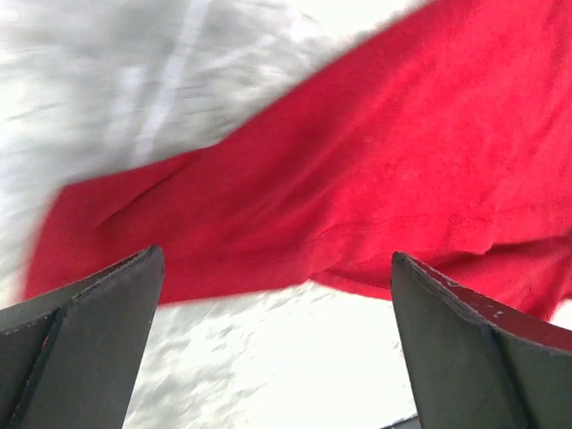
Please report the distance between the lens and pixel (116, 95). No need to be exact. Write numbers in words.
Fifteen centimetres.
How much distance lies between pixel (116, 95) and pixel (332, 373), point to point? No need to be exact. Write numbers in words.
Twenty-five centimetres.
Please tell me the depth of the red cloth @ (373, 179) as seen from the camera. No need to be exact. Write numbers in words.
Twenty-two centimetres.
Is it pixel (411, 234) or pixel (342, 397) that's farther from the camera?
Pixel (342, 397).
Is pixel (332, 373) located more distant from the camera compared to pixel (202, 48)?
Yes.
